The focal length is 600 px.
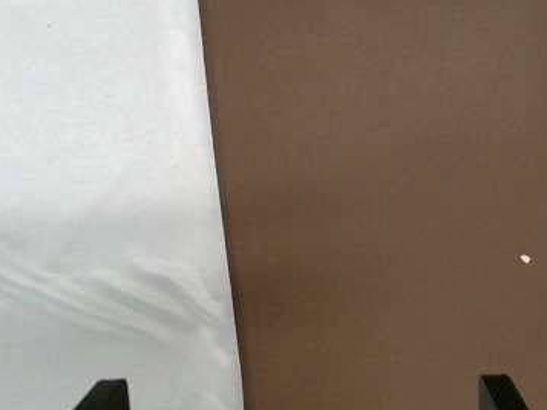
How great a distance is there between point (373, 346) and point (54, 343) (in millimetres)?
324

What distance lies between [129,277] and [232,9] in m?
0.285

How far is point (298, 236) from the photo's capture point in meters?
0.599

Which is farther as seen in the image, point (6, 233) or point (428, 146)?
point (6, 233)

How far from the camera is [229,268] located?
0.611 m

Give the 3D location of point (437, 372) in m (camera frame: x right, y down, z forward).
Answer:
(0.169, 0.173, 0.605)

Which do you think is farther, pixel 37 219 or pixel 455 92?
pixel 37 219

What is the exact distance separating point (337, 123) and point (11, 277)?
36.3cm

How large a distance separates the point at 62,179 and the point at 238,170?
175 millimetres

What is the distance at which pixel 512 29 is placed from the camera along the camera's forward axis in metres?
0.547

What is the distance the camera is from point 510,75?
554 mm

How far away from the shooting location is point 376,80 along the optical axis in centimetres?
56.9

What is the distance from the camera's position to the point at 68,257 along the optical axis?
2.049 ft

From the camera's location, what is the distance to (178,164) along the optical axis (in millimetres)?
599

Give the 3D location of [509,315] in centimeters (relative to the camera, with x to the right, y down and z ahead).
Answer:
(24.1, 11.4, 58.8)

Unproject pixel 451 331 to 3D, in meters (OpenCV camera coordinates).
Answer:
(0.182, 0.129, 0.597)

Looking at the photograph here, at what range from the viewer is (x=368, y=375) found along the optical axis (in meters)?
0.613

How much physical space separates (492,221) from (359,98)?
182 mm

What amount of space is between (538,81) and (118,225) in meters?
0.440

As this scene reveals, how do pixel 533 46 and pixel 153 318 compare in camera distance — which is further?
pixel 153 318

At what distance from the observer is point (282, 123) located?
58.5 cm
